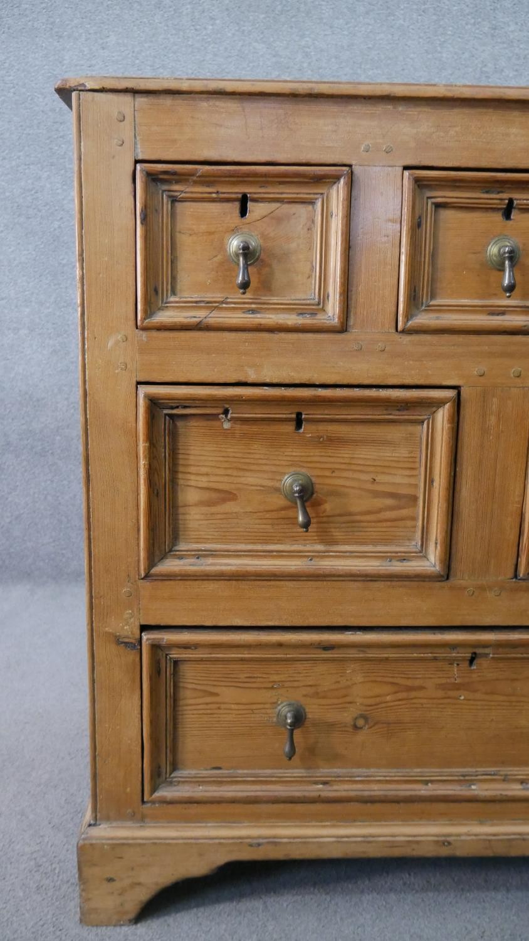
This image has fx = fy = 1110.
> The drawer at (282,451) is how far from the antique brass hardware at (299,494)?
5.0 centimeters
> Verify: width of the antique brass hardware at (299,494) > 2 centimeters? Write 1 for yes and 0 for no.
1
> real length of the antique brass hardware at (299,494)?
6.4 centimeters
